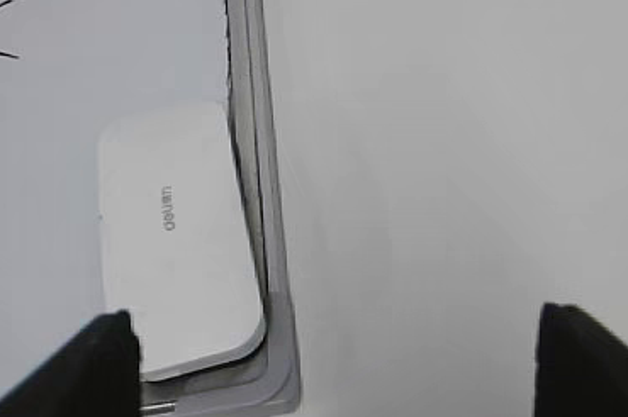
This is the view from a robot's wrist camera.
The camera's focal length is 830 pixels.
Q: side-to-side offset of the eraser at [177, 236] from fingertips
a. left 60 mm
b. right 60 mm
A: a
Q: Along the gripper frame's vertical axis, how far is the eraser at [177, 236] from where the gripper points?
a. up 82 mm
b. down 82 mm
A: b
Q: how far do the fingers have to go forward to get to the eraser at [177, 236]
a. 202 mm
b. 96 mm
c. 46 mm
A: a
